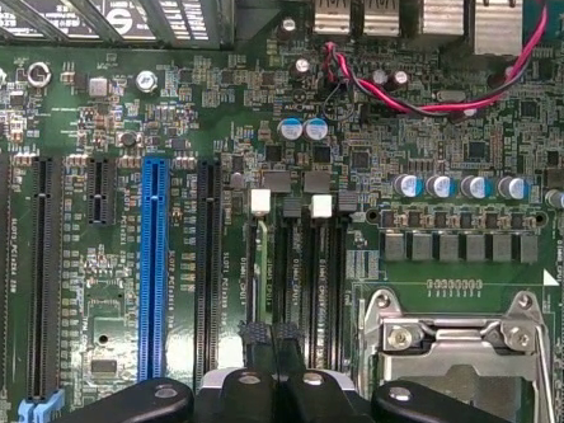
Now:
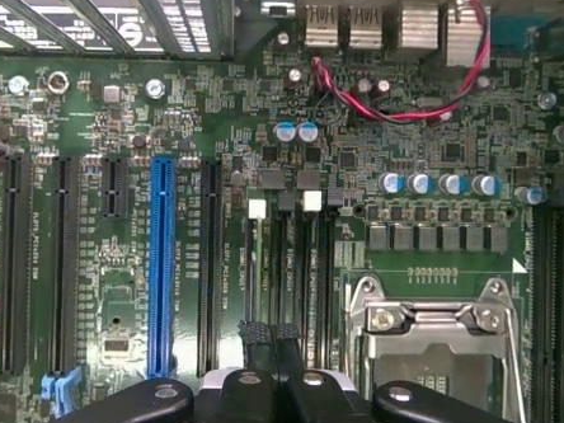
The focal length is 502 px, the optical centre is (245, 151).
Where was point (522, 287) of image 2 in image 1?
[554, 302]
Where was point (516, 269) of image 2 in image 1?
[547, 282]
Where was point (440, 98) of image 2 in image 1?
[462, 91]
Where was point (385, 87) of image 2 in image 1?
[403, 78]
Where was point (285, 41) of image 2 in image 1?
[291, 27]
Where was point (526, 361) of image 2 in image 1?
[559, 383]
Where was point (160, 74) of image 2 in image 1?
[152, 65]
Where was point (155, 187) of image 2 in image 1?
[146, 190]
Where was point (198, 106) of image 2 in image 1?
[194, 100]
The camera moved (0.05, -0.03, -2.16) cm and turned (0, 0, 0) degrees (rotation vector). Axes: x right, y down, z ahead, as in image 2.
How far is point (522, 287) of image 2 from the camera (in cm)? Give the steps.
Same point in image 1: (554, 302)
Lens distortion: small
Corrected for the turn = (554, 302) rotated by (0, 0, 0) degrees = (554, 302)
Shift in x = 554 - 522 = 32 px
Pixels from centre = 554 - 245 = 309 px
Depth = (focal length × move right - pixels from centre × move ahead) / shift = (502 × 0.05 - 309 × (-2.16)) / 32 = (25.1 - (-667.44)) / 32 = 692.54 / 32 = 21.6 cm
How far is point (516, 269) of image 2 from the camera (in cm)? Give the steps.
Same point in image 1: (547, 282)
Lens distortion: small
Corrected for the turn = (547, 282) rotated by (0, 0, 0) degrees = (547, 282)
Shift in x = 547 - 516 = 31 px
Pixels from centre = 547 - 245 = 302 px
Depth = (focal length × move right - pixels from centre × move ahead) / shift = (502 × 0.05 - 302 × (-2.16)) / 31 = (25.1 - (-652.32)) / 31 = 677.42 / 31 = 21.9 cm
